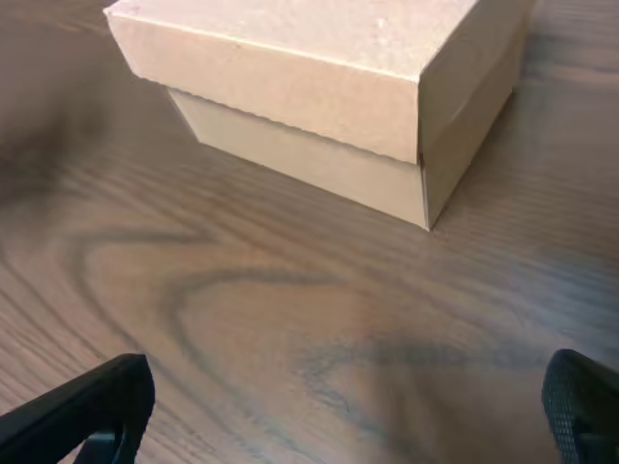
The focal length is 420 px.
is point (335, 40) more distant from the lens than point (71, 351)
Write 1 for yes and 0 for no. Answer: 0
In this picture, how far from the camera is the container at (320, 89)? In metres, please. Leave out the unit. Answer: 0.178
Verify: point (176, 423) has smaller depth from the camera than point (540, 355). Write 1 for yes and 0 for no. Answer: 0
point (148, 251) vs point (259, 286), which is further away Answer: point (148, 251)
